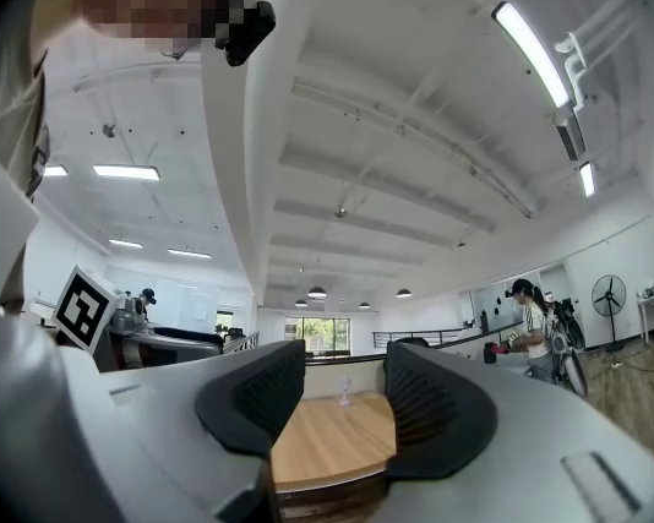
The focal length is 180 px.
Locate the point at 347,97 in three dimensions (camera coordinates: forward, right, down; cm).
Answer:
(156.8, 18.5, -175.7)

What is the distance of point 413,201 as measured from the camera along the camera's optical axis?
325.6 centimetres

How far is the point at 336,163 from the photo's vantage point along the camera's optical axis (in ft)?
9.176

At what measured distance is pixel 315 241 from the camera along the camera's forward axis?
5519 mm

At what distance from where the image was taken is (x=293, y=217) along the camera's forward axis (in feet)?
14.313

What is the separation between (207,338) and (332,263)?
646.0 cm

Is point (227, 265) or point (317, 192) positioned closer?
point (317, 192)

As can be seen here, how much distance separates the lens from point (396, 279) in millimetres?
7427

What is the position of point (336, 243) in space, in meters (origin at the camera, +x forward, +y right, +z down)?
(5.626, 0.277, -0.564)

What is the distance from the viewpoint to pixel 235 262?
5.690 meters

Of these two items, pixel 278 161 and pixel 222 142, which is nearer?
pixel 222 142

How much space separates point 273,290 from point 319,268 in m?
2.004

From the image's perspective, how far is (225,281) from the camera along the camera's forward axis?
18.120 ft

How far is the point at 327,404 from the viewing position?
3.511 ft

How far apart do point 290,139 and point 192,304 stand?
539.5cm

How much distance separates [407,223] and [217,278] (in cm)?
586.8

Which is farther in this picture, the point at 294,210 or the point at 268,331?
the point at 268,331
